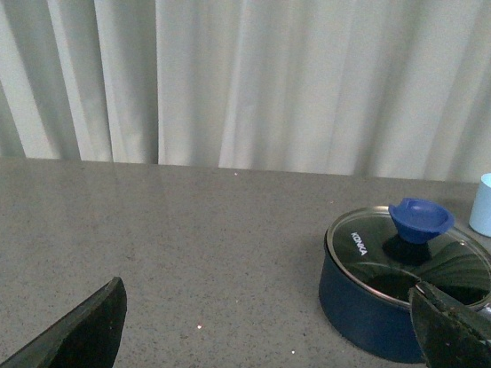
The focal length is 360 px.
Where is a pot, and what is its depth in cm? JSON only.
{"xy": [363, 274], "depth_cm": 34.3}
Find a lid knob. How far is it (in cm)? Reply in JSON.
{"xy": [421, 219], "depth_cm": 35.4}
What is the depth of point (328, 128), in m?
0.68
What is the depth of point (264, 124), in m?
0.70
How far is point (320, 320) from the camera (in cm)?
40.2
